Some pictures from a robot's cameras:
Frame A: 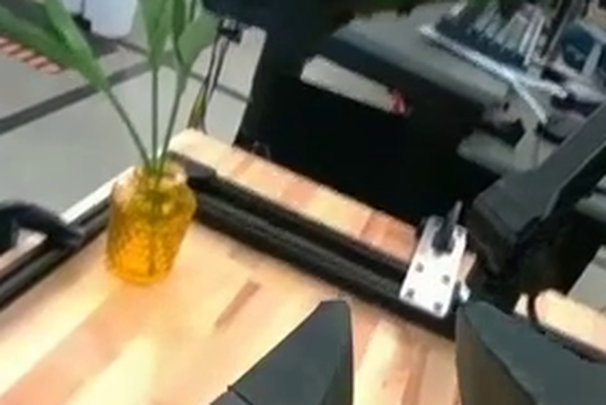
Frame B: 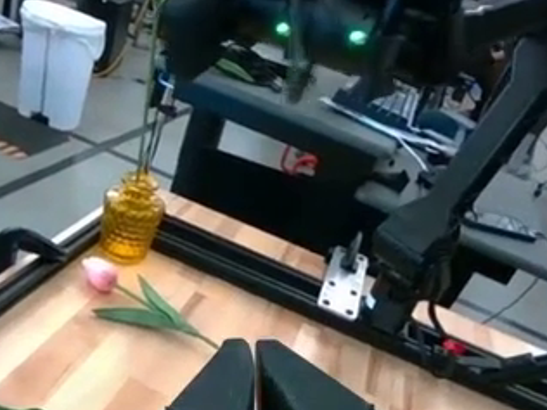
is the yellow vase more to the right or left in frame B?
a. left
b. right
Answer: a
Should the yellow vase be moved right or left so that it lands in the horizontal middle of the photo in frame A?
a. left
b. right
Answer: b
